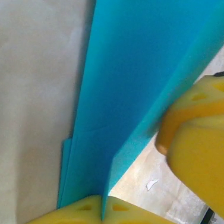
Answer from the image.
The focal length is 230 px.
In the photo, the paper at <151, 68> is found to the right of the gripper.
